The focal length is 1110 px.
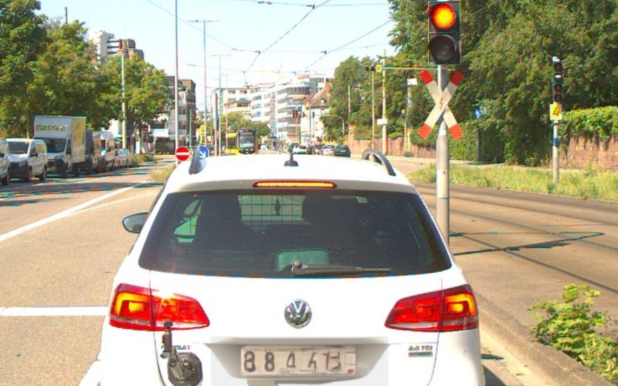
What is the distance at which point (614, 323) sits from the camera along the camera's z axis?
8.12 metres

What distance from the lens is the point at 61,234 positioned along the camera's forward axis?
18750mm

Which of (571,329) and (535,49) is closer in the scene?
(571,329)

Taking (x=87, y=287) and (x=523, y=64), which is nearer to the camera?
(x=87, y=287)

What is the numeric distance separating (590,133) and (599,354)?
42050mm

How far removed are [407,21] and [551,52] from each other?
9.68m

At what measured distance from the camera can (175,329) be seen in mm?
4470

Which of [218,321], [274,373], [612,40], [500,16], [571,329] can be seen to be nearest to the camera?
[274,373]

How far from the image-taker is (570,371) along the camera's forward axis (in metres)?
7.12

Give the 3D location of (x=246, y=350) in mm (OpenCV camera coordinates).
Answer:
(-249, 598, 4453)

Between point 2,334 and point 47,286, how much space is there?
2939mm

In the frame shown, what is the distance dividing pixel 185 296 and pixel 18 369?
3024 millimetres

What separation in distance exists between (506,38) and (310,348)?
169ft

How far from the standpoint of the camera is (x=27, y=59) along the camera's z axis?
55.6m

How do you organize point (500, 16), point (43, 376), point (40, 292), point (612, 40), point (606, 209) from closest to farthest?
1. point (43, 376)
2. point (40, 292)
3. point (606, 209)
4. point (612, 40)
5. point (500, 16)

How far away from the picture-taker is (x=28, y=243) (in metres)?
17.2

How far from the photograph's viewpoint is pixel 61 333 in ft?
29.6

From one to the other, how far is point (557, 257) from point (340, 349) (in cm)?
935

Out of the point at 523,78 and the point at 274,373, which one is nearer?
the point at 274,373

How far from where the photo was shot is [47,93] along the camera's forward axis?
234ft

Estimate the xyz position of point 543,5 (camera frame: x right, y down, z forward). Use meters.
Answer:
(11.36, -8.72, 54.06)

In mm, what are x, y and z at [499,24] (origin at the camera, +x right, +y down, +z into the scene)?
(9553, -8084, 55799)

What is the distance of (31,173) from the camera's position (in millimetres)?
50108
